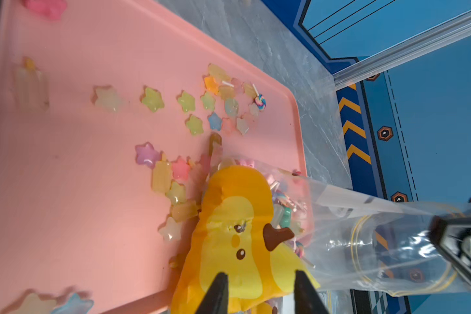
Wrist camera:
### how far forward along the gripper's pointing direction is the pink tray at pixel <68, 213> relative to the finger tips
~5.4cm

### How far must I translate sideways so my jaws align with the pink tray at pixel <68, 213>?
left: 13.1cm

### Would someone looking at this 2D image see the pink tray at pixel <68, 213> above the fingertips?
yes

